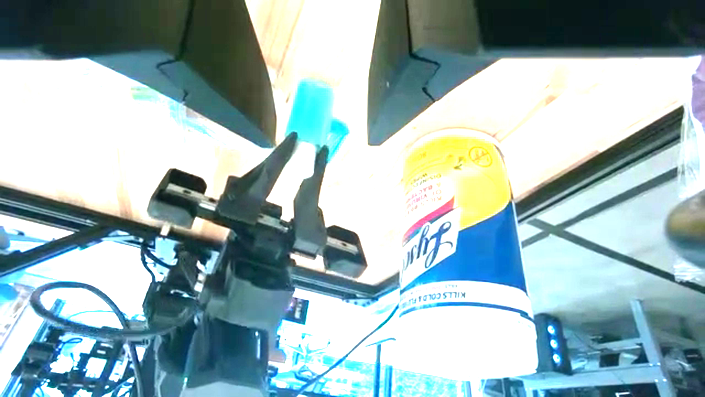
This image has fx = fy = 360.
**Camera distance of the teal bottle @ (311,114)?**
Approx. 29.8 centimeters.

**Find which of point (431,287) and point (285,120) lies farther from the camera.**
Point (285,120).

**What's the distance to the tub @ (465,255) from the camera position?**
Approx. 27.8 centimeters.

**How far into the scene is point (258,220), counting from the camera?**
Approx. 30.1 centimeters.

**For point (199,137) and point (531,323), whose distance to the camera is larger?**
Point (199,137).

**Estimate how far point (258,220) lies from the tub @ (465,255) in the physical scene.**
Approx. 17.1 centimeters.

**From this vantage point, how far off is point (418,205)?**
Approx. 32.6 centimeters.

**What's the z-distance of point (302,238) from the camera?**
Approx. 29.0 centimeters.

